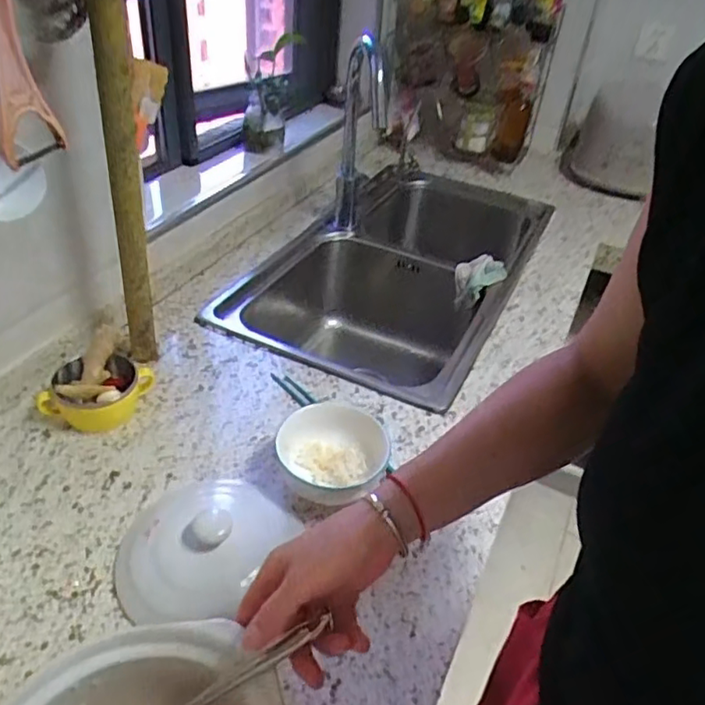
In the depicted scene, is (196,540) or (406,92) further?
(406,92)

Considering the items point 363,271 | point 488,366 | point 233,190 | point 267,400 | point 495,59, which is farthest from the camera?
point 495,59

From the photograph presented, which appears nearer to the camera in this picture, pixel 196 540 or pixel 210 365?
pixel 196 540

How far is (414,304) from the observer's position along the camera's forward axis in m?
1.317

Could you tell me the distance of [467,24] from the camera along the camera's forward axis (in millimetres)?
1308

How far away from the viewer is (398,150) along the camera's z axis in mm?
1483

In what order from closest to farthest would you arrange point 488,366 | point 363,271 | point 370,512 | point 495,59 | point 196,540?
point 370,512
point 196,540
point 488,366
point 363,271
point 495,59

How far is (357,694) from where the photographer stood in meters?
0.531

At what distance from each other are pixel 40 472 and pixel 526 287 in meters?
0.810

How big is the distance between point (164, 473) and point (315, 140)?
0.844 m

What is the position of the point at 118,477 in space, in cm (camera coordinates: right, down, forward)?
(-26.0, 13.9, 68.7)

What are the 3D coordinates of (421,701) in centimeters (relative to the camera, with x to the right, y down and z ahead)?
(5.9, 29.9, 52.9)

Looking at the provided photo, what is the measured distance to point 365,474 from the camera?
0.692 m

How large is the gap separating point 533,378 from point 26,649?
48.6 centimetres

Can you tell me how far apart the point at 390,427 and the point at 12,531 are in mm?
433

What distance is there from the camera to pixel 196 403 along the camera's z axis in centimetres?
78.7

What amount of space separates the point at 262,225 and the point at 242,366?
0.395 m

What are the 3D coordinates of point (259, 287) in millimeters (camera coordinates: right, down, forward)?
(-156, -109, 1032)

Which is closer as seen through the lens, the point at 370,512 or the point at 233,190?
the point at 370,512

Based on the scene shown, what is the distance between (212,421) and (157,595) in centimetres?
23.7

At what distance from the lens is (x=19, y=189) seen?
52.3 centimetres

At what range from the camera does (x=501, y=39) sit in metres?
1.323

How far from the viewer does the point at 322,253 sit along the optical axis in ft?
3.832
